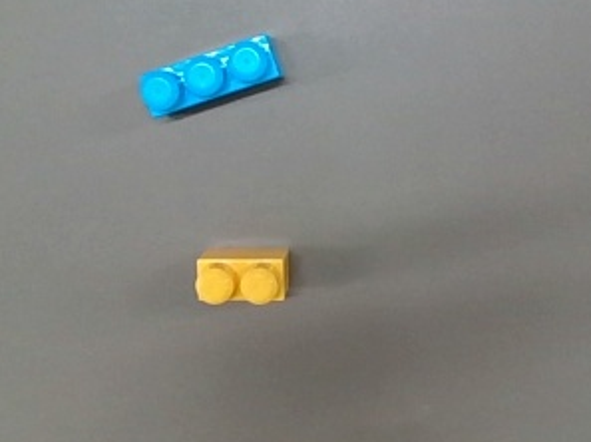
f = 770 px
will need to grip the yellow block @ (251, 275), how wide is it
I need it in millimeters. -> About 37 millimeters.
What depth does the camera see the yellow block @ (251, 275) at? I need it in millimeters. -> About 544 millimeters.
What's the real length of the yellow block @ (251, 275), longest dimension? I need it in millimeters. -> About 63 millimeters.
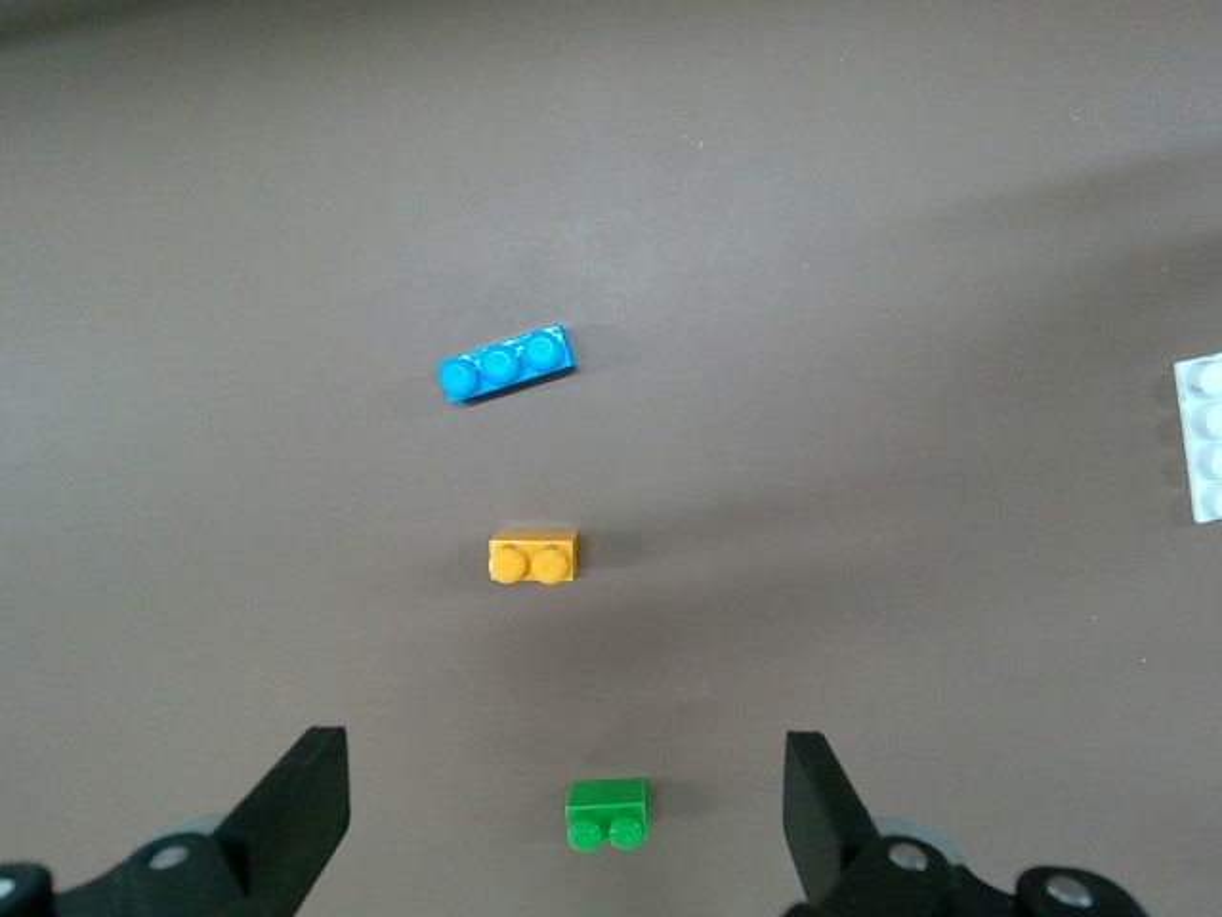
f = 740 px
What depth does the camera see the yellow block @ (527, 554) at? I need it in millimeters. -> About 550 millimeters.
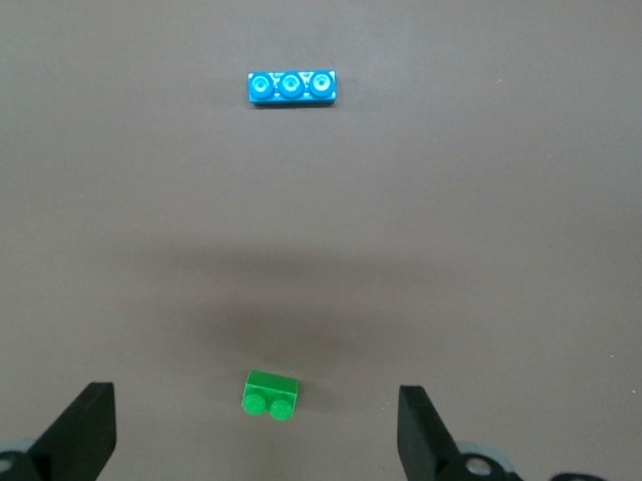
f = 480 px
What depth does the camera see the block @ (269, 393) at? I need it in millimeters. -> About 566 millimeters.
